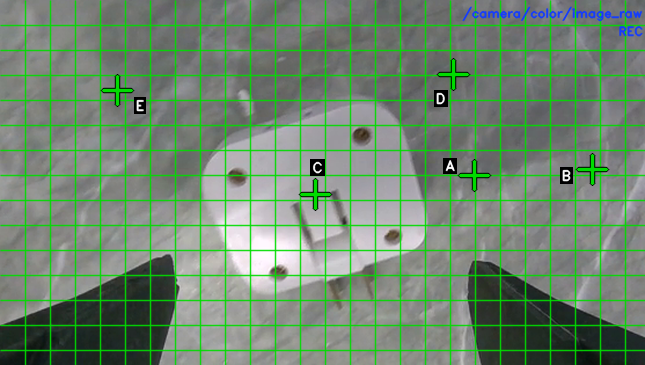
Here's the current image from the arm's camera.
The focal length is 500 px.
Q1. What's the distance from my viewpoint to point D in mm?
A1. 162 mm

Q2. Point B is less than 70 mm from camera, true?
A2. Nope

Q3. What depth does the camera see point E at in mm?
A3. 161 mm

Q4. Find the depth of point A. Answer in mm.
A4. 175 mm

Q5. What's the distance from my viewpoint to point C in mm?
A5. 158 mm

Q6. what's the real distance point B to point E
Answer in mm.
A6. 163 mm

